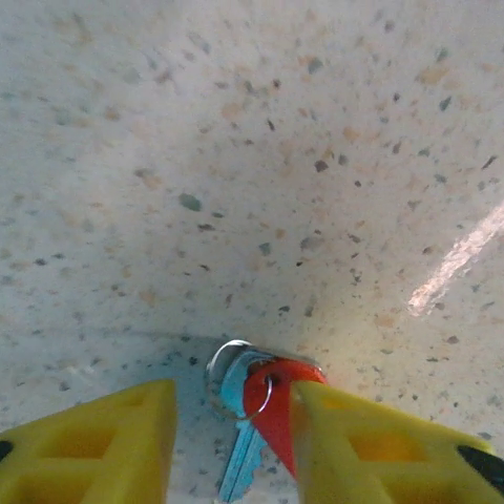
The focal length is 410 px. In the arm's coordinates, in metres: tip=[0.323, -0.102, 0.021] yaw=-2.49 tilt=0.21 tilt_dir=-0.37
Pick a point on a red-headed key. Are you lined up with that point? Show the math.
Red-headed key: at (272, 422)
Spot straight below the gripper: (237, 374)
Gap right in the image ≈ 0.009 m
Gap up in the image ≈ -0.012 m
Image right, in the arm's axes = (cos(yaw), sin(yaw)) = (cos(-2.49), sin(-2.49)) = (-0.795, -0.606)
Image up, in the arm's axes = (-sin(yaw), cos(yaw)) = (0.606, -0.795)
Move = gap right * image right + gap up * image up = 0.009 * (-0.795, -0.606) + (-0.012) * (0.606, -0.795) = (-0.014, 0.004) m
Target = tip + move = (0.323, -0.102) + (-0.014, 0.004) = (0.309, -0.098) m
Distance to move = sqrt((-0.014)^2 + 0.004^2) = 0.015 m
Lined up (within 0.02 m)? 0.015 < 0.02, so yes
